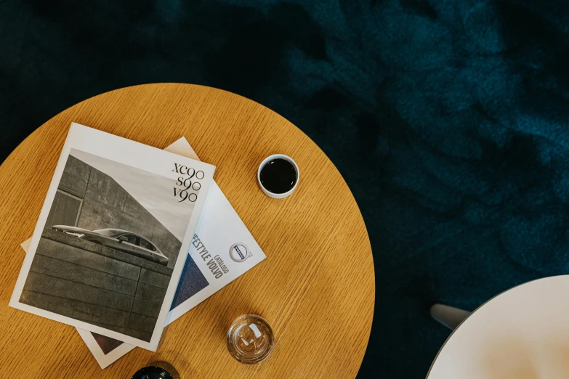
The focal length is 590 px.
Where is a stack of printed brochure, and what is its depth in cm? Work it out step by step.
Position in the image: (129, 241)
Edge pixels: (27, 311), (214, 182)
Apparent size = √((214 − 27)² + (311 − 182)²) = 227 px
True size ≈ 34.4 cm
Distance from the camera = focal length × true size / apparent size = 590 × 34.4 / 227 = 89.4 cm
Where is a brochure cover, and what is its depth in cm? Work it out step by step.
Position in the image: (196, 268)
Edge pixels: (105, 366), (237, 216)
Apparent size = √((237 − 105)² + (366 − 216)²) = 200 px
True size ≈ 30.6 cm
Distance from the camera = focal length × true size / apparent size = 590 × 30.6 / 200 = 90.3 cm
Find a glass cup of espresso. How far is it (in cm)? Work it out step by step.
Position in the image: (278, 176)
Edge pixels: (275, 198), (280, 154)
Apparent size = √((280 − 275)² + (198 − 154)²) = 44 px
True size ≈ 6.8 cm
Distance from the camera = focal length × true size / apparent size = 590 × 6.8 / 44 = 91.2 cm
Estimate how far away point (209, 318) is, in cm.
89.6
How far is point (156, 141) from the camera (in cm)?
92.1
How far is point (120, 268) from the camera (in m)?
0.896
